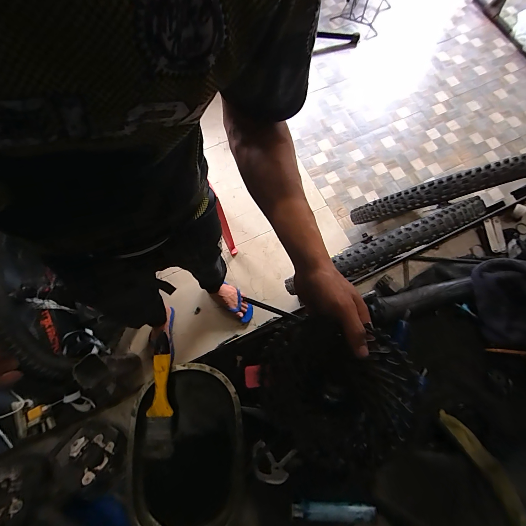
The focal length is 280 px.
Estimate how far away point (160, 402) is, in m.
0.382
